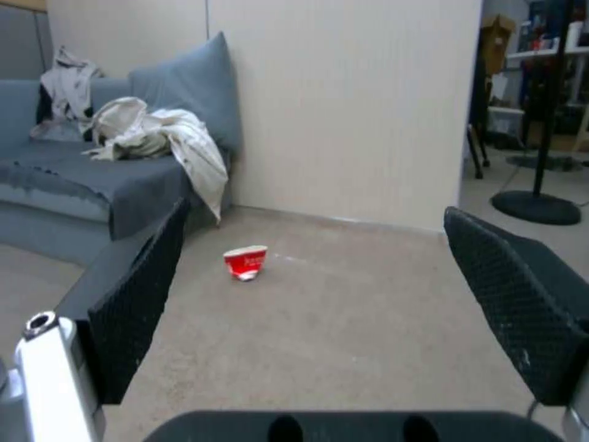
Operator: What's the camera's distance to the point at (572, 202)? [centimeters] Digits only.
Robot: 165.8
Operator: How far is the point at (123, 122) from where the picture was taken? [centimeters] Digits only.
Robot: 151.9
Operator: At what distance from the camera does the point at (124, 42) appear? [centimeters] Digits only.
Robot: 178.9
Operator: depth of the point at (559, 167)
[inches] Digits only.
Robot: 95.7
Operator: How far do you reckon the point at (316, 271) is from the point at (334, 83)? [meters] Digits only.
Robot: 0.707
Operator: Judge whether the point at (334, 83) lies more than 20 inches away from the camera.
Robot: Yes.
